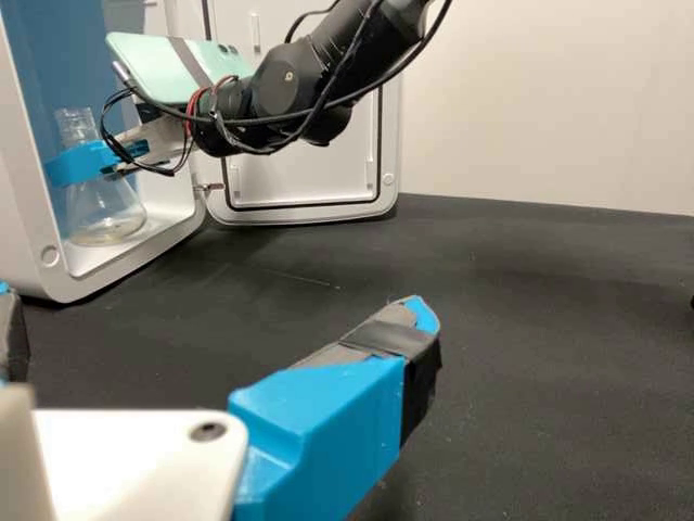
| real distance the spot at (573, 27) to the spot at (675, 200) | 286 mm |
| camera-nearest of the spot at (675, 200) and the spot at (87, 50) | the spot at (87, 50) |
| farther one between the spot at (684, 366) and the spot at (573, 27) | the spot at (573, 27) |
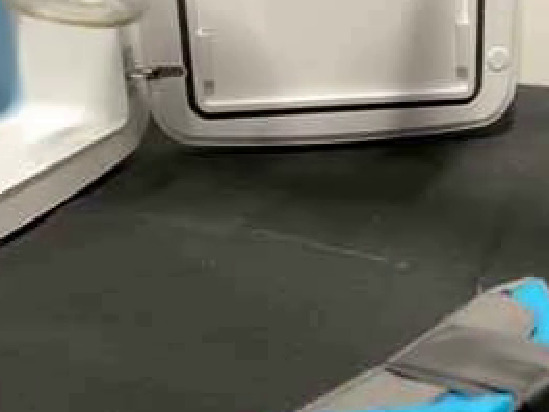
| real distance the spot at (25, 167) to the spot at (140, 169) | 88 mm |
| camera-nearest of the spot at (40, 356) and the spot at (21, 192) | the spot at (40, 356) |
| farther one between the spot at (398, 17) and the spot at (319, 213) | the spot at (398, 17) |
